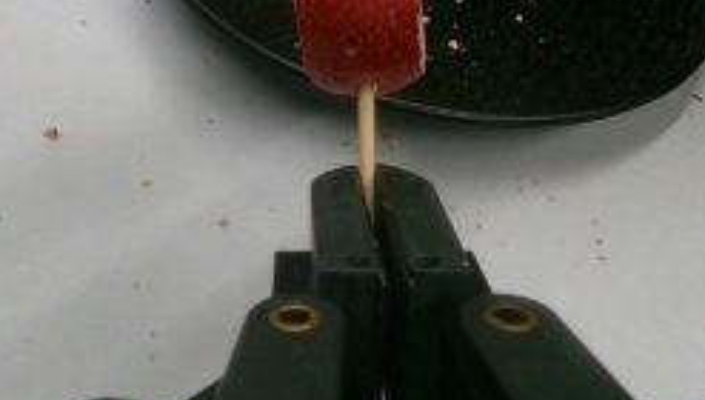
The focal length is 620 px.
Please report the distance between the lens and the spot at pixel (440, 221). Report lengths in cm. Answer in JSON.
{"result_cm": 9}
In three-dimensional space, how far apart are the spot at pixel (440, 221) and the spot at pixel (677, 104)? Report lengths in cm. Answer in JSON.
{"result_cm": 17}
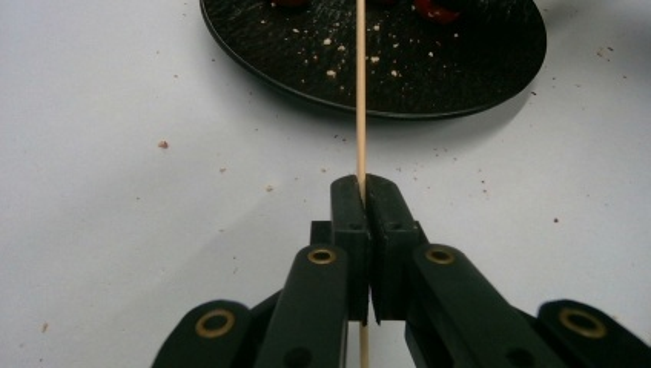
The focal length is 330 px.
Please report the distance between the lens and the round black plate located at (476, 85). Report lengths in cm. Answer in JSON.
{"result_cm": 18}
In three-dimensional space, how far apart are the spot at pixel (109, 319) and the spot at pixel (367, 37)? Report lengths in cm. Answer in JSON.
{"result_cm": 19}
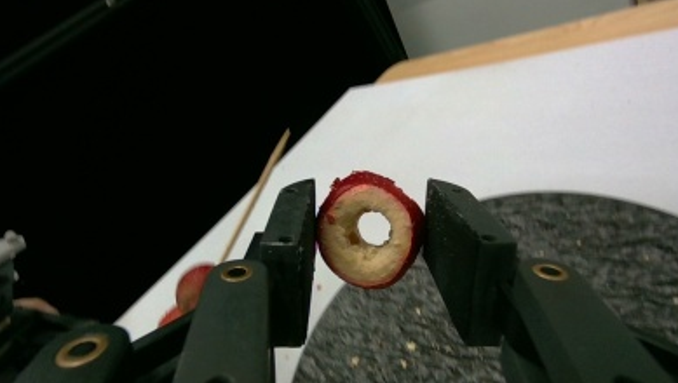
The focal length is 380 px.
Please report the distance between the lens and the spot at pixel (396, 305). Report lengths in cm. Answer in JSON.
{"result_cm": 22}
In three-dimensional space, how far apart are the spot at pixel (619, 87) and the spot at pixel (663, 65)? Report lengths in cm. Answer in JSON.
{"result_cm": 3}
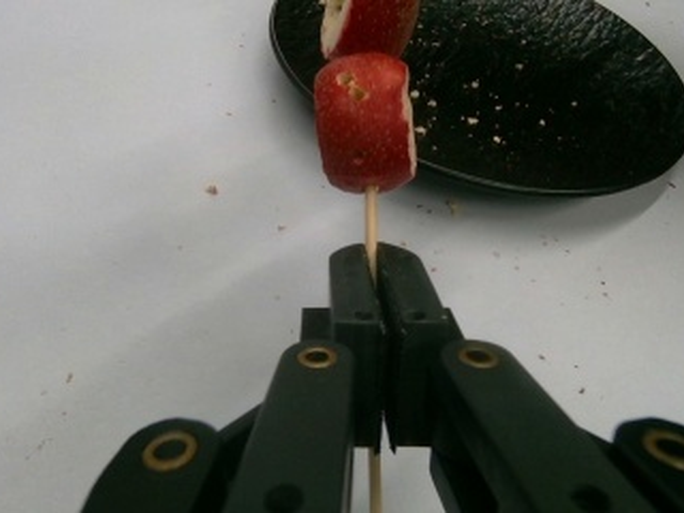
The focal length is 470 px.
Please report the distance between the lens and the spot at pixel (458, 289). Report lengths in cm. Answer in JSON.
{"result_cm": 17}
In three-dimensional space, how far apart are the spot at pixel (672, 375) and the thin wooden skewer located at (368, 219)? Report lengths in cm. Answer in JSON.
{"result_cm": 13}
